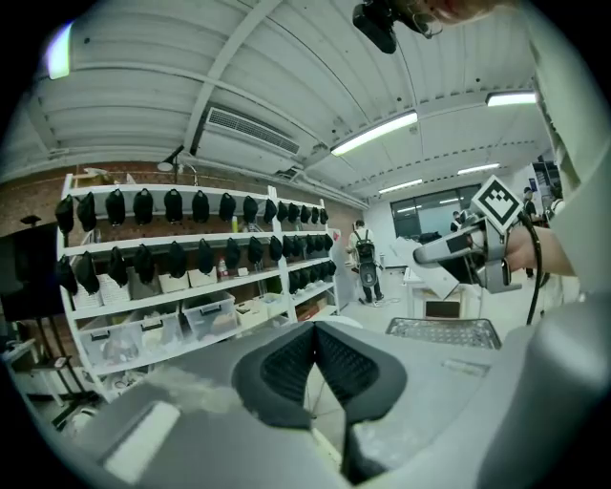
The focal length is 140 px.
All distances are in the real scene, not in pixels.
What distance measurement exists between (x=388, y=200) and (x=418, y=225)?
56.56 inches

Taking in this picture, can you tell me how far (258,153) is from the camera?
5.382 feet

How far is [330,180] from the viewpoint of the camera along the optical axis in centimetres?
346.7

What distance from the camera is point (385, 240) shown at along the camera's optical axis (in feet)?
16.511

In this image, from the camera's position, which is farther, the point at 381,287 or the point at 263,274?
the point at 381,287

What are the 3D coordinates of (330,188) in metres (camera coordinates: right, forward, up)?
(0.467, 3.092, 1.388)

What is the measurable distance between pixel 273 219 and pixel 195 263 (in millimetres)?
1058

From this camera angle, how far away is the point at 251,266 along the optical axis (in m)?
1.954

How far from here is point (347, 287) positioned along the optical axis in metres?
2.780

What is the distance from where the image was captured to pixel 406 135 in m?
1.789

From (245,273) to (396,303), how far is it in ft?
8.298

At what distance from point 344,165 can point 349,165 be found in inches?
4.99

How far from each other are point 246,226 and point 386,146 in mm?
2771

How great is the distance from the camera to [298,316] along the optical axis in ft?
6.310

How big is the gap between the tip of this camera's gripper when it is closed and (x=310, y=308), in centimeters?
219.3

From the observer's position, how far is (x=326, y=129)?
172.5 centimetres

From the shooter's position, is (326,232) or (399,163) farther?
(399,163)

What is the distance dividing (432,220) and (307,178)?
4438mm

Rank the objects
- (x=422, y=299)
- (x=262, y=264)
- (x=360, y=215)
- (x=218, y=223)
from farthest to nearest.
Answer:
1. (x=360, y=215)
2. (x=262, y=264)
3. (x=218, y=223)
4. (x=422, y=299)

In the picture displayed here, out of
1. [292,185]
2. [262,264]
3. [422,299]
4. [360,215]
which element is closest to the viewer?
[422,299]

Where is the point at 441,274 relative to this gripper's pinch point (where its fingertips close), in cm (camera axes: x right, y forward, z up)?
(18.6, 5.8, 1.7)

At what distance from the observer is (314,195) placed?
331.9cm

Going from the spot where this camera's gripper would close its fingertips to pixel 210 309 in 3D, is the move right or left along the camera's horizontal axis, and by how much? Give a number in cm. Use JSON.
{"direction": "left", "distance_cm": 78.4}

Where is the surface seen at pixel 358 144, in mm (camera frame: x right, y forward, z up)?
(641, 1611, 1399)

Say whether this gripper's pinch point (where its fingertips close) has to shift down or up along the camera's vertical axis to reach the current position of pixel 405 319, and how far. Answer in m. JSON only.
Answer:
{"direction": "down", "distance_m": 0.405}

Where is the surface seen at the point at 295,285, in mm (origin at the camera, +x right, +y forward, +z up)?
(-170, 1636, -409)
